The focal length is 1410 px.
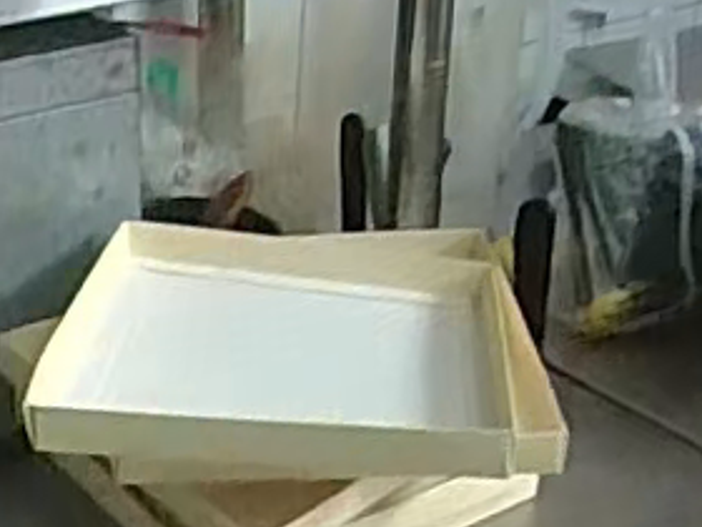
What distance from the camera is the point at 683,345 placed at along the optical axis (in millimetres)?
1018

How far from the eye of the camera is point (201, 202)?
3.525 feet

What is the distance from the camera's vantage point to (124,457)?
679 millimetres

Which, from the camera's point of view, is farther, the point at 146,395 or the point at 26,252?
the point at 26,252

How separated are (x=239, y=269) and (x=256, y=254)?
0.107 ft

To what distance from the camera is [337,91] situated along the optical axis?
45.98 inches

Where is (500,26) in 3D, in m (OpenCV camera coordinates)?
(0.118, -0.187, 1.129)

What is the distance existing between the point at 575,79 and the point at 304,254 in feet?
1.481

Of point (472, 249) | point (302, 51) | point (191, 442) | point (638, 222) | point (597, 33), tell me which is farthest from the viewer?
point (597, 33)

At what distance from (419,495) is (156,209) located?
403 mm

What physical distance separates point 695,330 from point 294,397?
1.288 feet

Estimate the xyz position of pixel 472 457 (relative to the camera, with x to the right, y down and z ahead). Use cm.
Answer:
(5.6, 9.0, 65.5)

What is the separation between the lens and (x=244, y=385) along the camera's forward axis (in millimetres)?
744

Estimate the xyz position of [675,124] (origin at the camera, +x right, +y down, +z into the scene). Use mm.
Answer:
(239, -102, 1056)

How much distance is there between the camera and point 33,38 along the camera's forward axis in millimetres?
770

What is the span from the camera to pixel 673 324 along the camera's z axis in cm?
103.6

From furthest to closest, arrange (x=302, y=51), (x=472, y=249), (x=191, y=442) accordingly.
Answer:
(x=302, y=51), (x=472, y=249), (x=191, y=442)

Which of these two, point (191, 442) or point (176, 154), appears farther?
point (176, 154)

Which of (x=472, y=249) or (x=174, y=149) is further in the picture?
(x=174, y=149)

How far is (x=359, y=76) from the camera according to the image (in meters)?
1.156

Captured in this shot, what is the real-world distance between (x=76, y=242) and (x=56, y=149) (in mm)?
59

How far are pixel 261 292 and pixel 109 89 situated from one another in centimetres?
14.7

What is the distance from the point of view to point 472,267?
847 mm
